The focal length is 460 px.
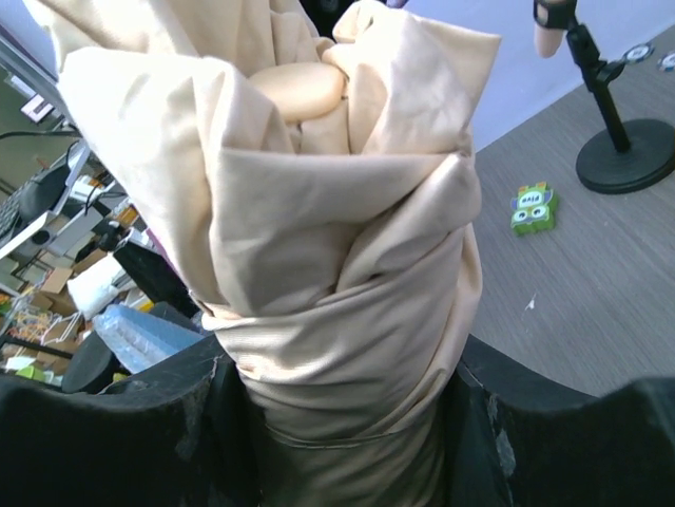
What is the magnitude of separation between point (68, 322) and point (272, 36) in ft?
12.48

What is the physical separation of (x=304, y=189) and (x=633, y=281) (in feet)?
1.60

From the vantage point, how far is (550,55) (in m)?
0.51

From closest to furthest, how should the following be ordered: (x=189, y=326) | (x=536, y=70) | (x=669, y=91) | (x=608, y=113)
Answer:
(x=608, y=113) < (x=669, y=91) < (x=536, y=70) < (x=189, y=326)

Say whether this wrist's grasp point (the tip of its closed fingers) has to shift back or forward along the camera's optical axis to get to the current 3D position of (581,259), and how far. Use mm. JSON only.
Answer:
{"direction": "forward", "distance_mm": 349}

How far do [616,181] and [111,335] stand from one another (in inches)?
27.85

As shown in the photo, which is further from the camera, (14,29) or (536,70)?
(536,70)

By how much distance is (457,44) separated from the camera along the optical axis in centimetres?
7.8

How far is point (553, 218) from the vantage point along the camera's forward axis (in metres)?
0.55

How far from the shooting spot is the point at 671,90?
56.4 centimetres

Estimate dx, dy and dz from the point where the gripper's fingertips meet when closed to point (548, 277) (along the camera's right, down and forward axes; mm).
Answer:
(239, 10, 361)

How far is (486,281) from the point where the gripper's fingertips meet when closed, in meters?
0.45

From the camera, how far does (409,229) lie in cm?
7.1

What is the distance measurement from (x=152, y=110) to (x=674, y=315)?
1.583 feet

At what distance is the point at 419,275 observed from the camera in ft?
0.25

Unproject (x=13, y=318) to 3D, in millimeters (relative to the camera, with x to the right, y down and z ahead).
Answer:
(-2478, 497, 3572)

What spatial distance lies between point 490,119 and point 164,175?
78.5 cm

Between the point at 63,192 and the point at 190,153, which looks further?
the point at 63,192

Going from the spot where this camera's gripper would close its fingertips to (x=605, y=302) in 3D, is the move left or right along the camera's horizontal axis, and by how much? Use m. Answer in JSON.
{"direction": "right", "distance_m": 0.270}

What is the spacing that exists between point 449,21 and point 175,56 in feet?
2.33

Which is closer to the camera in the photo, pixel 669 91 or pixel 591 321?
pixel 591 321

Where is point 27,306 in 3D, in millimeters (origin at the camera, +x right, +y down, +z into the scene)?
(-2448, 422, 3696)

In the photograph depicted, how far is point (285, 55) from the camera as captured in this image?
8.6cm

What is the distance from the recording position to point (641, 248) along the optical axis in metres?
0.46

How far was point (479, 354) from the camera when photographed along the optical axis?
0.325 feet

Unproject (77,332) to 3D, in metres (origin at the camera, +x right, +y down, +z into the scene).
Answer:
(-1.792, 0.543, 3.211)

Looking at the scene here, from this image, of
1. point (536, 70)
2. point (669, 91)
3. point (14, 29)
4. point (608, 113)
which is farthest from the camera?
point (536, 70)
